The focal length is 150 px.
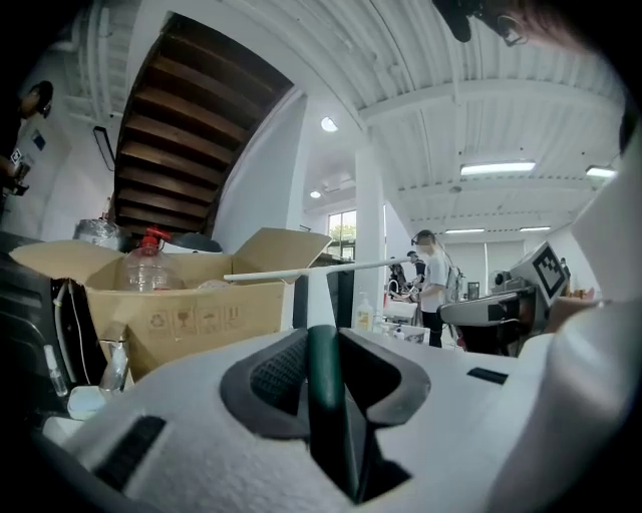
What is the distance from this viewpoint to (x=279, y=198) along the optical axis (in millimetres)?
885

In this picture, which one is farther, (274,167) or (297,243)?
(274,167)

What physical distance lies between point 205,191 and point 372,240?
2.00 m

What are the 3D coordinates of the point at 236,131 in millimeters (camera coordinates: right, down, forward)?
(-822, -1216, 1121)

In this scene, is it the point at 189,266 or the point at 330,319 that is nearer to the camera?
the point at 330,319

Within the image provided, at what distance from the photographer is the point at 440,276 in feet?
4.23

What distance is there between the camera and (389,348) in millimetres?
64

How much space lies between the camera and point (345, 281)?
1572 mm

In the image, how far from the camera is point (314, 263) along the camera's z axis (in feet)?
3.61

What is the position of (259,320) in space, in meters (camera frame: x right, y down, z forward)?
(-0.176, 0.188, 0.401)

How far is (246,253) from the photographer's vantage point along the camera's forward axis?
765 millimetres

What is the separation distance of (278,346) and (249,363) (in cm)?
2.1

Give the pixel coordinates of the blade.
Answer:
(321,269)

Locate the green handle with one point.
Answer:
(323, 371)

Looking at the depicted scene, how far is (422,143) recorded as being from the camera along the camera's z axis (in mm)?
1526

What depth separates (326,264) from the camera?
47.37 inches

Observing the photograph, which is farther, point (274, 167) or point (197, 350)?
point (274, 167)

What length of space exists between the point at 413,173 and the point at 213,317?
120.72 inches

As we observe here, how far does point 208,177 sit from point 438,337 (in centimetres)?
307.5
